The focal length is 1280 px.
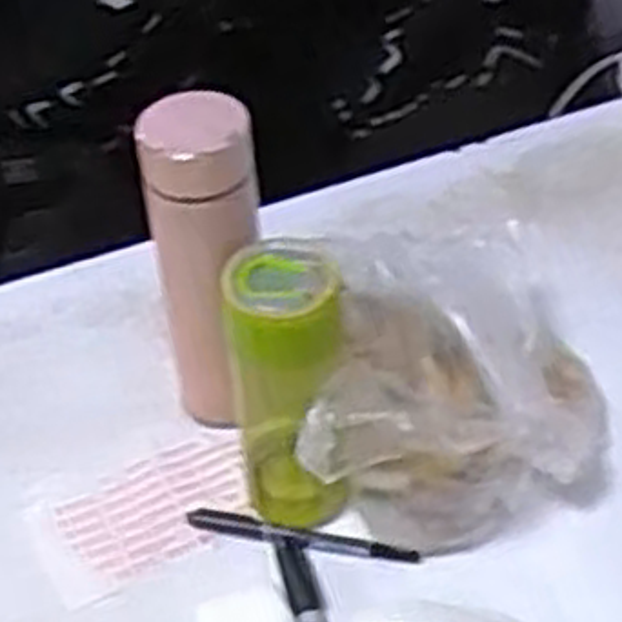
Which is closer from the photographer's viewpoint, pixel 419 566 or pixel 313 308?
pixel 313 308

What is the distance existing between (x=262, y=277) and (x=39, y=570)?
0.815 feet

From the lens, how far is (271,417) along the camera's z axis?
2.749ft

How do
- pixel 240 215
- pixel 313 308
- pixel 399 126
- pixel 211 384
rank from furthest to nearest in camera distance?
pixel 399 126 > pixel 211 384 > pixel 240 215 > pixel 313 308

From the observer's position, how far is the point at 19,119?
1.726 meters

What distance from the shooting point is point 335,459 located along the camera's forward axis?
69.1cm

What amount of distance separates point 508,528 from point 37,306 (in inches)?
15.74

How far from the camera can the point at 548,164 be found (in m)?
1.066

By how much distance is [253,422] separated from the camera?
2.781 ft

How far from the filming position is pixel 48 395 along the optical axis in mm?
907

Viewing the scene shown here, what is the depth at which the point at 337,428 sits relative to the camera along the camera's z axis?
67.9 cm

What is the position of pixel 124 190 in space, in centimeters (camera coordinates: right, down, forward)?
(-24.2, -15.7, 164.0)

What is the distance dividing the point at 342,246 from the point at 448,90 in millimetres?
991

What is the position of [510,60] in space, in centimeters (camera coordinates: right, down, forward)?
(28.6, -36.1, 185.3)

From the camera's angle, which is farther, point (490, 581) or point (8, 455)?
point (8, 455)

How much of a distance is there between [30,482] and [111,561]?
3.55 inches

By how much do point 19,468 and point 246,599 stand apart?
201 millimetres

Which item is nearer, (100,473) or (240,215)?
(240,215)

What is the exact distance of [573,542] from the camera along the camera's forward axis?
79.7 cm

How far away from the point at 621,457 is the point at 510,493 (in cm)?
9.5

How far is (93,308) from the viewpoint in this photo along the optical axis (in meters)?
0.973

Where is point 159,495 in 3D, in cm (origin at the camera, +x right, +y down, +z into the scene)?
(-9.9, 11.9, 82.9)

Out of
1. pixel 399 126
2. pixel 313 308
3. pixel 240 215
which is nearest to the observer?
pixel 313 308
